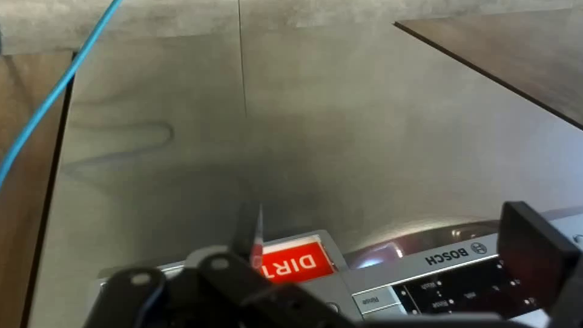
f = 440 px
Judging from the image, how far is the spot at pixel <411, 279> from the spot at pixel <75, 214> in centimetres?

About 28.4 cm.

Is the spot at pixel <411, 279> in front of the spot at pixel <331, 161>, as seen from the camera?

Yes.

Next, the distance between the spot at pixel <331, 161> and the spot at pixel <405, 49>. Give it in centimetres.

About 35.6 cm.

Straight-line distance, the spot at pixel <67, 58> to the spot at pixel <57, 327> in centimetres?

About 57.6 cm.

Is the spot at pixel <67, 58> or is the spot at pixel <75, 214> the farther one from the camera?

The spot at pixel <67, 58>.

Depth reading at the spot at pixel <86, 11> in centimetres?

About 84.5 cm.

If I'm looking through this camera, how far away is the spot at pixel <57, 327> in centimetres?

About 29.2 cm.

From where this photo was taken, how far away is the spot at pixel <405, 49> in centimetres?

About 71.6 cm.

